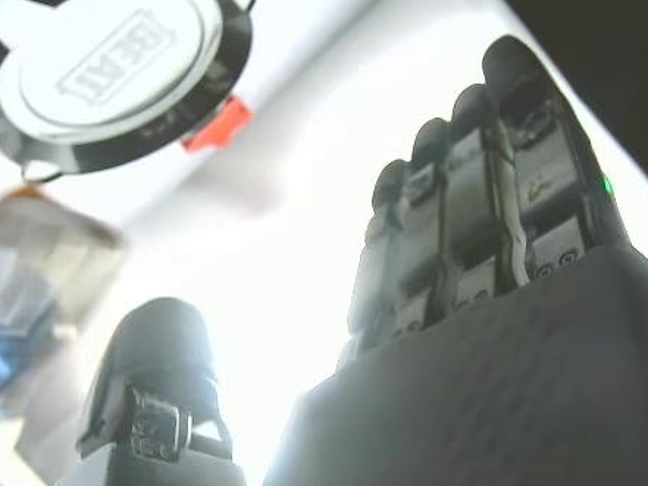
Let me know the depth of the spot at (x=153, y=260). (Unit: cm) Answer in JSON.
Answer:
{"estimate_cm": 59.4}
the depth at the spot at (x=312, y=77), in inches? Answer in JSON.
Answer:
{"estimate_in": 21.7}
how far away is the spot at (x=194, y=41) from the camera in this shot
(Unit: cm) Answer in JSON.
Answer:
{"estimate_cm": 34.2}
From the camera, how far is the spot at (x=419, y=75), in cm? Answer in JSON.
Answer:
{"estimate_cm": 53.9}
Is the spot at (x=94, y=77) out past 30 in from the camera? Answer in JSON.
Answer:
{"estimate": false}
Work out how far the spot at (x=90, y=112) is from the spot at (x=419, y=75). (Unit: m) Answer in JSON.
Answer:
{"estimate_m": 0.342}
